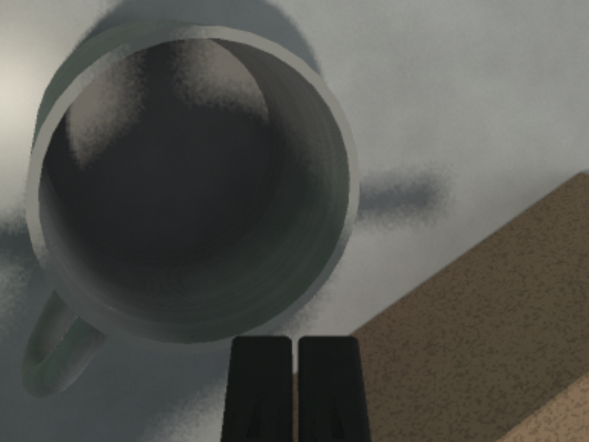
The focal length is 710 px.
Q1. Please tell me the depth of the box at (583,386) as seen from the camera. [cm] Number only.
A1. 22.8

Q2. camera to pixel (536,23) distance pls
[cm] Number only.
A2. 29.0

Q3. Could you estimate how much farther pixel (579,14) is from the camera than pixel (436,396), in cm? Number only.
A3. 4.5

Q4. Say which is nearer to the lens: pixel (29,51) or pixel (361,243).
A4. pixel (29,51)

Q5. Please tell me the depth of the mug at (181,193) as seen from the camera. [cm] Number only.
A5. 25.9

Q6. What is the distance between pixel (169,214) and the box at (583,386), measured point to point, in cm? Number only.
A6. 14.8

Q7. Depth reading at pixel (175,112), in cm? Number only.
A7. 25.0

